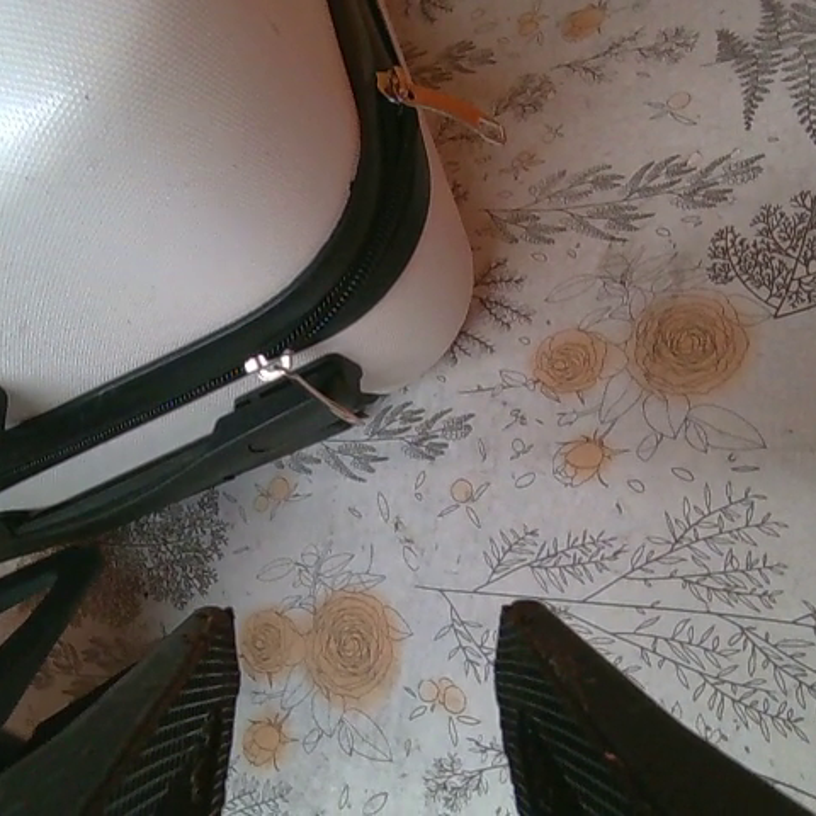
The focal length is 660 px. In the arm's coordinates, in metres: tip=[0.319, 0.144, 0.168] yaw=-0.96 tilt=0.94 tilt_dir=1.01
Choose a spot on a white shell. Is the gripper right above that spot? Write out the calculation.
White shell: at (62, 187)
Where the gripper would land: (582, 653)
Error right in the image ≈ -0.055 m
Error up in the image ≈ 0.086 m
Image right, in the arm's axes = (cos(yaw), sin(yaw)) = (cos(-0.96), sin(-0.96)) = (0.574, -0.819)
Image up, in the arm's axes = (-sin(yaw), cos(yaw)) = (0.819, 0.574)
Move = error right × image right + error up × image up = -0.055 × (0.574, -0.819) + 0.086 × (0.819, 0.574) = (0.039, 0.094) m
New position = tip + move = (0.319, 0.144) + (0.039, 0.094) = (0.358, 0.238) m
Length of the move = √(0.039² + 0.094²) = 0.102 m
Lined up (within 0.02 m)? 0.102 ≥ 0.02, so no
